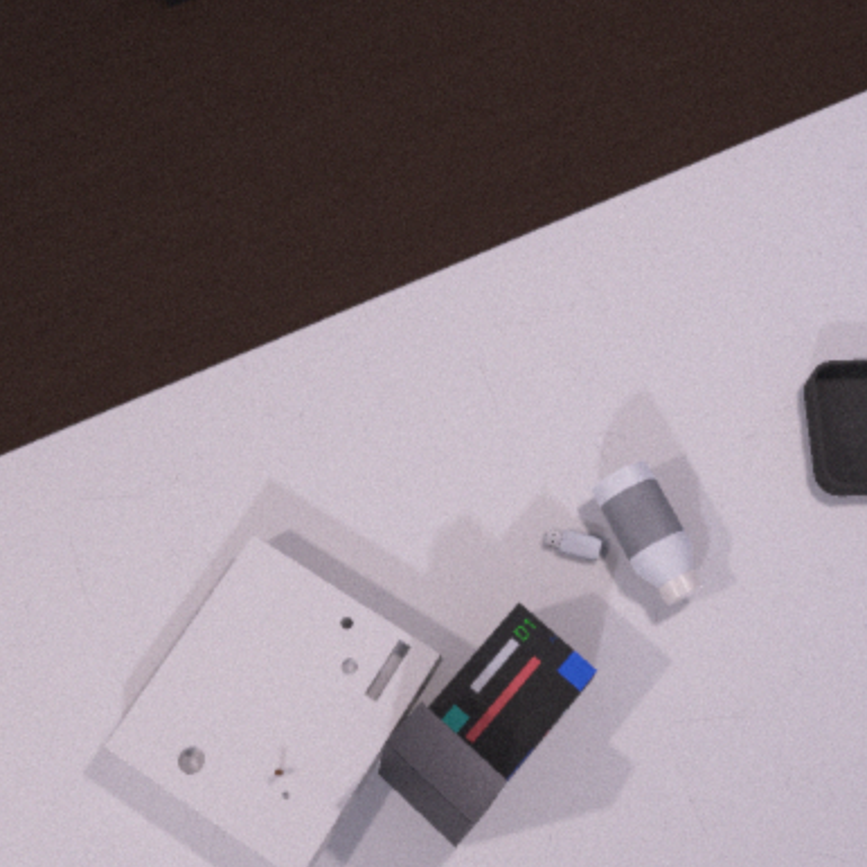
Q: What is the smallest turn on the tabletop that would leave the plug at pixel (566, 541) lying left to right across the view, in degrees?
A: 16
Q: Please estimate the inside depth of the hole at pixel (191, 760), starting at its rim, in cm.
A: 1.2
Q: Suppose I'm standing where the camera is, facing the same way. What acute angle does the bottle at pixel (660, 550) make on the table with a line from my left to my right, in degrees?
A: 64
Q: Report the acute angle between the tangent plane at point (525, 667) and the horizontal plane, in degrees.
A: 0
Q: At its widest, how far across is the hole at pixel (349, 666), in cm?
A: 1.2
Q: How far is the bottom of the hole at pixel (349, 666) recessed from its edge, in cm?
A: 0.6
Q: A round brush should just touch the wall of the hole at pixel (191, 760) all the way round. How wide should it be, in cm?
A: 1.9
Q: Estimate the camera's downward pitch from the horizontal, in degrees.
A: 73
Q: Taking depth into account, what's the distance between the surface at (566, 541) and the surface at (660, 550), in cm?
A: 7.8
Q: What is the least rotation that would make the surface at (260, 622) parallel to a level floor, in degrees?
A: 0
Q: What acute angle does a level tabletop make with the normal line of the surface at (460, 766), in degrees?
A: 79
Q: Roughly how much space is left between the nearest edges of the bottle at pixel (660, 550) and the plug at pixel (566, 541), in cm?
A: 1.2
